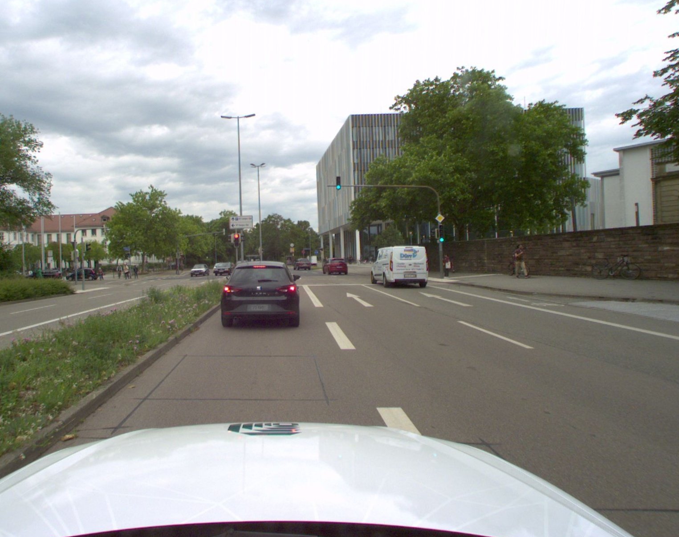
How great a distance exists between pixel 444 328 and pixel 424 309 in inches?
122

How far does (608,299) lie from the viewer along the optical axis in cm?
1553

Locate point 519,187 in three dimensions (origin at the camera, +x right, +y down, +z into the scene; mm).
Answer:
(13189, -6125, 36034)

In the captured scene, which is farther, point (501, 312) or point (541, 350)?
point (501, 312)

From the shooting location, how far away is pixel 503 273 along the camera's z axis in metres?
29.3

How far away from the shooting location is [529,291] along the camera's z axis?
58.8 ft

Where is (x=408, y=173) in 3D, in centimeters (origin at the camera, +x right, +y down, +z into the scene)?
(440, -645, 3091)

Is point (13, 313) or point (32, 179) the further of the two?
point (32, 179)

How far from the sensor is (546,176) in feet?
112

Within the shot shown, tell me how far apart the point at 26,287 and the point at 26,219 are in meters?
23.6

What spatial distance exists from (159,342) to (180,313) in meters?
2.83

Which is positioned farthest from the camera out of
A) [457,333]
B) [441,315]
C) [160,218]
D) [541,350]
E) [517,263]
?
[160,218]

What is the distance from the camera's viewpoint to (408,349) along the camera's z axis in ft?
24.6

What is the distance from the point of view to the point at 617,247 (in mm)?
22014

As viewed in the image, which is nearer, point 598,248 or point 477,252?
point 598,248

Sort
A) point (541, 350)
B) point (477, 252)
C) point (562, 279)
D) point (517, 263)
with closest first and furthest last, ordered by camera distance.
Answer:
point (541, 350) < point (562, 279) < point (517, 263) < point (477, 252)

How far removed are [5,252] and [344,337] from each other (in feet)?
105

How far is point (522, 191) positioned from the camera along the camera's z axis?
1496 inches

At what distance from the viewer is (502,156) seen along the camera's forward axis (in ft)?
102

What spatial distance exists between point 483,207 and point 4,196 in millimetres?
43591

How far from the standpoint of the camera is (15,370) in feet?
14.7

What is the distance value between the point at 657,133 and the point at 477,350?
1345 cm

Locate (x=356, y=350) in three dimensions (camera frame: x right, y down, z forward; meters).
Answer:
(0.21, 1.32, 7.27)
